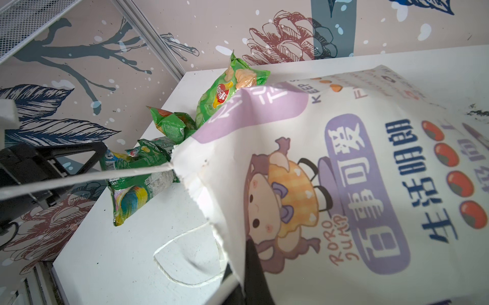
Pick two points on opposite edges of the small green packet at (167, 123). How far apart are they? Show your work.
Physical span ≈ 6.1 cm
Edges: (161, 131), (177, 112)
Apparent span = √((177 − 161)² + (131 − 112)²) = 25 px
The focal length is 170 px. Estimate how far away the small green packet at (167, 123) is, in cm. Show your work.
Distance from the camera = focal length × physical span ÷ apparent span = 170 × 6.1 ÷ 25 = 41.5 cm
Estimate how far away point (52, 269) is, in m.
0.455
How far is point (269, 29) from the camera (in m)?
0.445
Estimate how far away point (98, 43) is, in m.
0.524
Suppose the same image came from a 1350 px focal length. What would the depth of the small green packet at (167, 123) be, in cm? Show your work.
Distance from the camera = focal length × physical span ÷ apparent span = 1350 × 6.1 ÷ 25 = 329.4 cm
